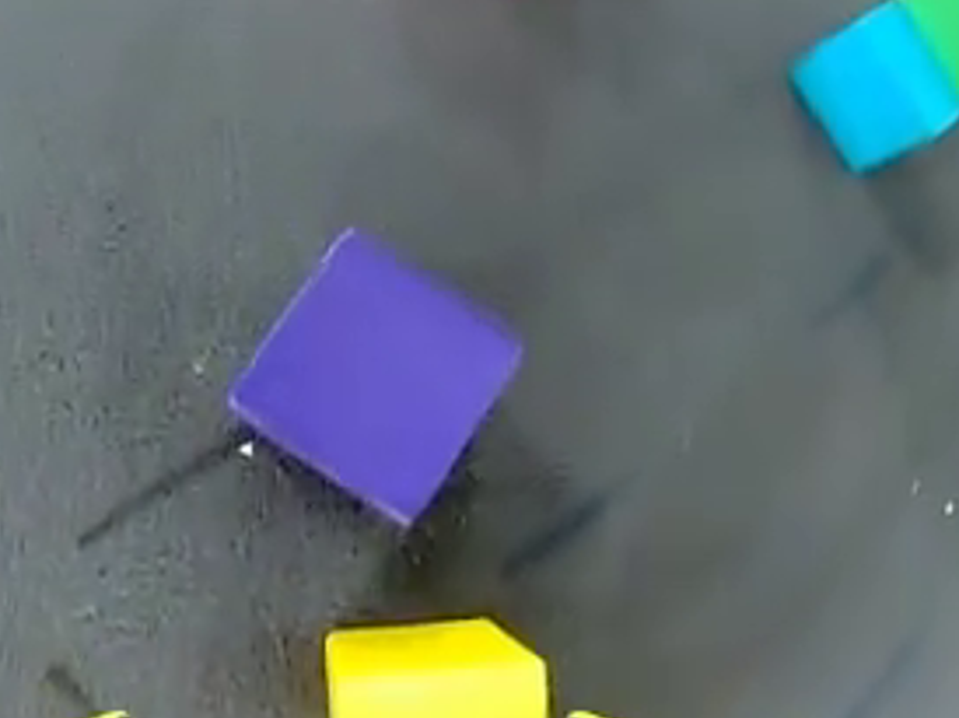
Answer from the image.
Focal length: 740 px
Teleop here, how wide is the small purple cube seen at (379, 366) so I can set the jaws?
About 0.029 m

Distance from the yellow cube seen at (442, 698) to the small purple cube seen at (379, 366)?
About 0.045 m

